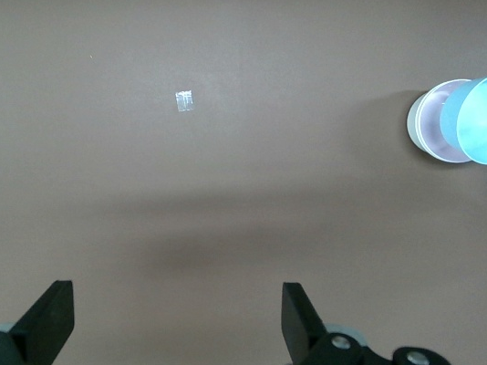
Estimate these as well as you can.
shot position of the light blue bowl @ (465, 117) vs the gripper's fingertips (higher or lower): Higher
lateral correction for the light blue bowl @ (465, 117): Right
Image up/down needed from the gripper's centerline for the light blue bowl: Up
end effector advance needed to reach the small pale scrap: 40.0 cm
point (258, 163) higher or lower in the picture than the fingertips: Higher
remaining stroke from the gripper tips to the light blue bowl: 26.7 cm
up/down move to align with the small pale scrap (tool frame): Up by 10.6 cm
